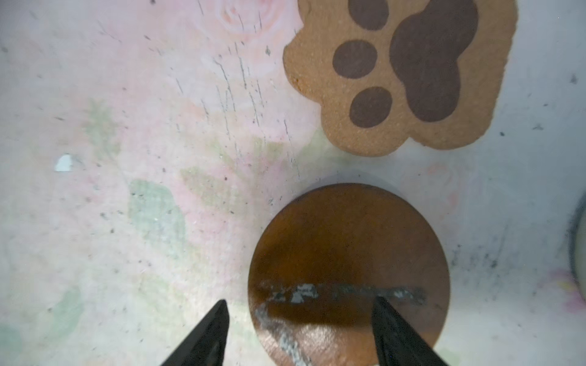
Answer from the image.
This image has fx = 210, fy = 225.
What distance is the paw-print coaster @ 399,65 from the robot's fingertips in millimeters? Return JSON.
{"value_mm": 131}
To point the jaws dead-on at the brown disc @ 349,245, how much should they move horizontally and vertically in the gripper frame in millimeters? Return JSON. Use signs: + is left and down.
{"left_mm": -27, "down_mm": -16}
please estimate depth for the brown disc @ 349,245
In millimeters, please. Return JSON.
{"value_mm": 107}
